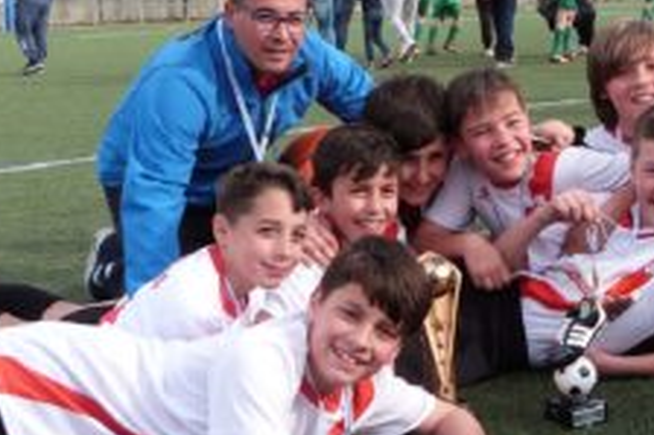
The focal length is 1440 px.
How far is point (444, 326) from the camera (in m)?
3.49
